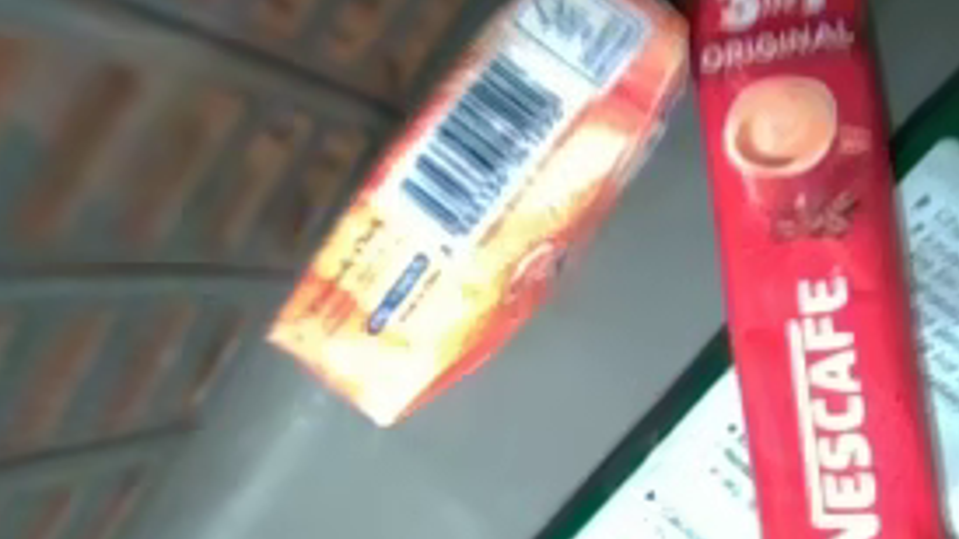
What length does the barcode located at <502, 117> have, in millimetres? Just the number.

25

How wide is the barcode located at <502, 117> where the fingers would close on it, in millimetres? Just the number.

14

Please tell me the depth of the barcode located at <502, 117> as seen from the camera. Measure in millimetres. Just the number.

170

